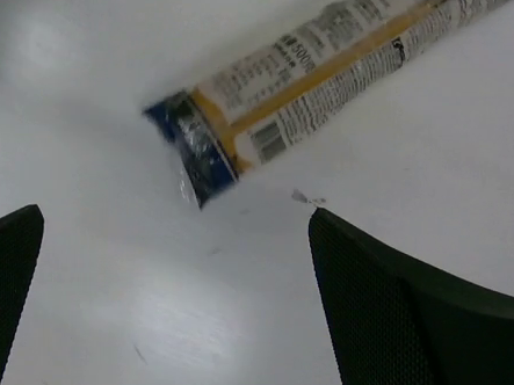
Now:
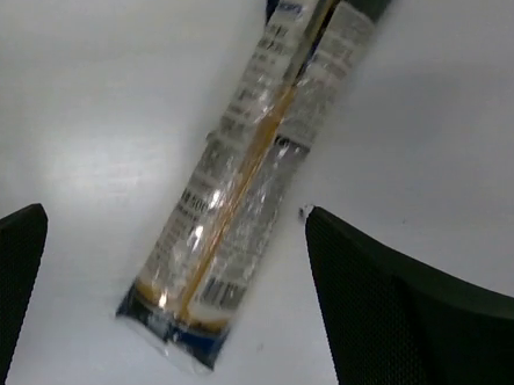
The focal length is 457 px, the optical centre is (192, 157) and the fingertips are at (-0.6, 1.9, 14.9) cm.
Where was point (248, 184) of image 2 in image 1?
[356, 61]
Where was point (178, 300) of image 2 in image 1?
[230, 126]
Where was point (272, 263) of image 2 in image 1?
[312, 144]
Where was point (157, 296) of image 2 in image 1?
[210, 110]
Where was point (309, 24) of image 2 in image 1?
out of view
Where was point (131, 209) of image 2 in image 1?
[216, 26]
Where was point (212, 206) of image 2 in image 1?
[314, 62]
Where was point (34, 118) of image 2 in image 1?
out of view
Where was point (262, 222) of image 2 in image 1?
[337, 101]
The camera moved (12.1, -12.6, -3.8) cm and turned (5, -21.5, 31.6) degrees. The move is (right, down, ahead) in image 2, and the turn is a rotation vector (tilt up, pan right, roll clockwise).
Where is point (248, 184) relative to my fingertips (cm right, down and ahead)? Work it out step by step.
Same point in image 1: (356, 61)
Lens distortion: small
With the camera's turn undone = (356, 61) rotated by (-5, 21.5, -31.6) degrees = (487, -51)
Disparity in x = 487 − 248 = 239 px
Pixels from centre = 487 − 192 = 295 px
Depth = (focal length × move right − pixels from centre × move ahead) / disparity = (457 × 12.1 − 295 × (-3.8)) / 239 = (5529.7 − (-1121)) / 239 = 6650.7 / 239 = 27.8 cm
Right of the camera = (x − centre x) × depth / focal length = (248 − 192) × 27.8 / 457 = 3.4 cm
Down from the camera = (y − centre y) × depth / focal length = (184 − 157) × 27.8 / 457 = 1.6 cm
From the fingertips = (right, down, depth) − fingertips = (3.4, 1.6, 27.8) − (-0.6, 1.9, 14.9) = (4.0, -0.3, 12.9) cm
Is that point where the fingertips would close? no
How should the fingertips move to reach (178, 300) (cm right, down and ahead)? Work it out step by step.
Same point in image 1: (230, 126)
Lens distortion: small
With the camera's turn undone = (230, 126) rotated by (-5, 21.5, -31.6) degrees = (393, 97)
Disparity in x = 393 − 178 = 215 px
Pixels from centre = 393 − 192 = 201 px
Depth = (focal length × move right − pixels from centre × move ahead) / disparity = (457 × 12.1 − 201 × (-3.8)) / 215 = (5529.7 − (-763.8)) / 215 = 6293.5 / 215 = 29.3 cm
Right of the camera = (x − centre x) × depth / focal length = (178 − 192) × 29.3 / 457 = -0.9 cm
Down from the camera = (y − centre y) × depth / focal length = (300 − 157) × 29.3 / 457 = 9.2 cm
From the fingertips = (right, down, depth) − fingertips = (-0.9, 9.2, 29.3) − (-0.6, 1.9, 14.9) = (-0.3, 7.3, 14.4) cm
Is that point where the fingertips would close? no
